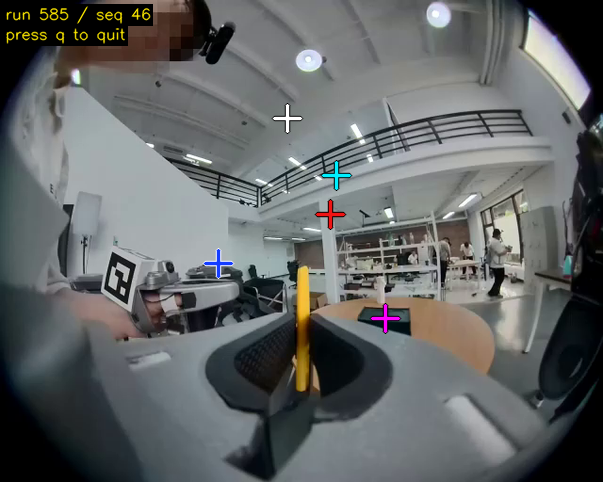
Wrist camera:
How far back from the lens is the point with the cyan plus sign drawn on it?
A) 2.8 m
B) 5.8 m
A)
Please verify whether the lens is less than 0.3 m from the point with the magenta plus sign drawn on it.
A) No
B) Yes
A)
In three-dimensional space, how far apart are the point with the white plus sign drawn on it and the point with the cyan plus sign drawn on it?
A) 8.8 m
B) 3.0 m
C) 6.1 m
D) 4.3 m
B)
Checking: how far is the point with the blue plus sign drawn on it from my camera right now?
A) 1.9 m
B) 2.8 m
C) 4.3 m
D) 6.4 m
A)
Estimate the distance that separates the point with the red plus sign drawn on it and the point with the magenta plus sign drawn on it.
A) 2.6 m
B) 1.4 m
A)
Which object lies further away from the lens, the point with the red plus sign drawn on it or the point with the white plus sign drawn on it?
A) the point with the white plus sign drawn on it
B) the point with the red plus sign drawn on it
A)
